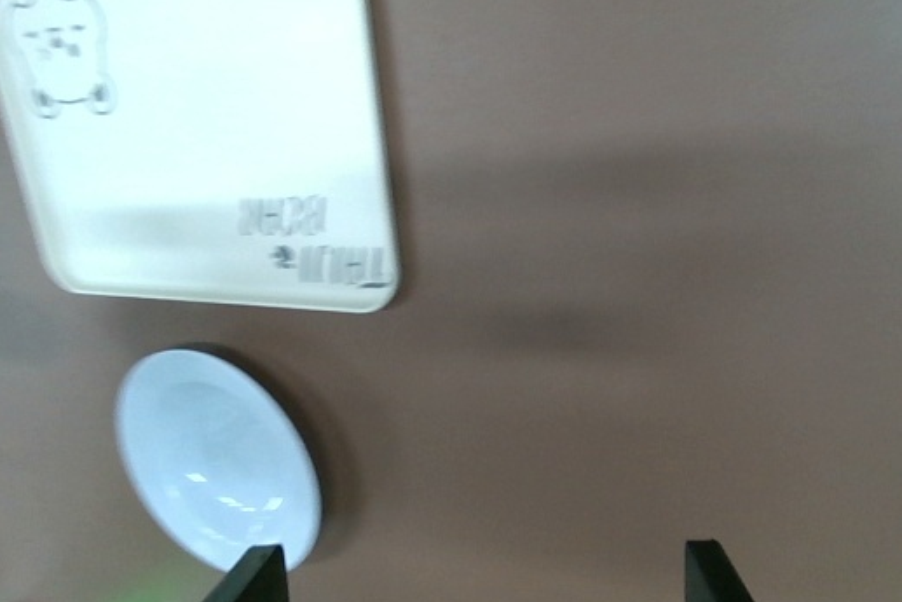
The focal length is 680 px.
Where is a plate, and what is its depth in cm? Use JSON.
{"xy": [217, 461], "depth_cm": 61.4}
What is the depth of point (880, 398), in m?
0.389
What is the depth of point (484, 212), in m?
0.450
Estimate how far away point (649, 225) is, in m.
0.412
